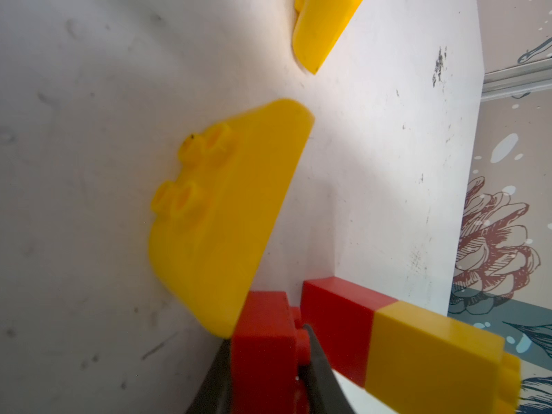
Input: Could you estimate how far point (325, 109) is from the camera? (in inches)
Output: 5.0 in
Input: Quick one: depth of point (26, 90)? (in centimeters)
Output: 5.0 cm
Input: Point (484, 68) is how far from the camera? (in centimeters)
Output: 52.2 cm
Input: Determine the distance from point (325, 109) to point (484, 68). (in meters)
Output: 0.633 m
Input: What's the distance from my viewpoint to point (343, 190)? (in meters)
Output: 0.148 m
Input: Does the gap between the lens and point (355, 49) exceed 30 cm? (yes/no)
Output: no
